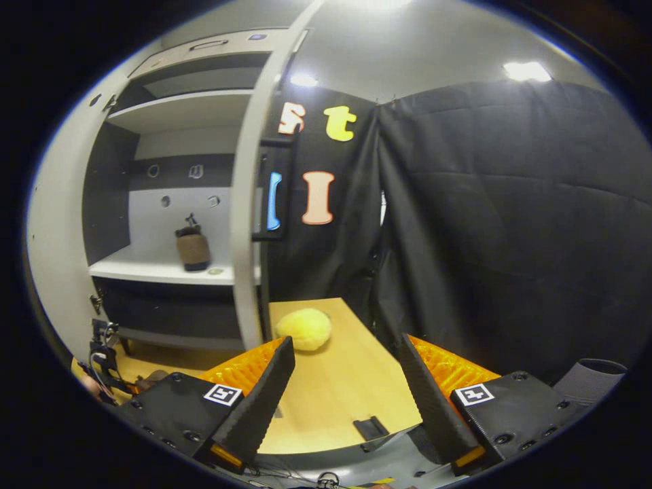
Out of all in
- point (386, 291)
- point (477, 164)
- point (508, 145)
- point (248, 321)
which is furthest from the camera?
point (386, 291)

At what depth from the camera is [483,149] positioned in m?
0.582

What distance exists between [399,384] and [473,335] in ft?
1.380

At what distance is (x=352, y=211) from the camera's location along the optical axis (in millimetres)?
1197

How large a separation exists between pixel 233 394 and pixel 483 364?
39.11 inches

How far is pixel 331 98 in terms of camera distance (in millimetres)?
1019

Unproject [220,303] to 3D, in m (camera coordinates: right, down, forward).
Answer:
(-0.344, 0.209, 0.616)

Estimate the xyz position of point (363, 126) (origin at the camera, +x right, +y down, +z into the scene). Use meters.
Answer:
(0.211, -0.823, 1.133)

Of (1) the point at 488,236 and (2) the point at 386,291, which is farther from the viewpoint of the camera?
(2) the point at 386,291

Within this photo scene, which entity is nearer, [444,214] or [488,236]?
[488,236]

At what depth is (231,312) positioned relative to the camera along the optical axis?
0.577m

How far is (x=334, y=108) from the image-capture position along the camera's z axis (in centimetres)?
104.2

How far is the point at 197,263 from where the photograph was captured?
0.423 meters

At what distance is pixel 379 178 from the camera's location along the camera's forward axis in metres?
1.125

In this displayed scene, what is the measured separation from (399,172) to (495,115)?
0.598 meters

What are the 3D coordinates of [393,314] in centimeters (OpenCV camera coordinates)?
(35.0, 42.1, 104.3)

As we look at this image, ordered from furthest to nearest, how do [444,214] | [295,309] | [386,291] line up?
[386,291] → [295,309] → [444,214]

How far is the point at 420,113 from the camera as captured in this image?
0.829 metres

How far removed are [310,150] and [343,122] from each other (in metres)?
0.313

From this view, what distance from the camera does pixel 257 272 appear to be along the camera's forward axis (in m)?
0.419

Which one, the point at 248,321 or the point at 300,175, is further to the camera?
the point at 300,175

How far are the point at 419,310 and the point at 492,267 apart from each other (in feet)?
1.324

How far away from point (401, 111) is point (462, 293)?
111.3 centimetres
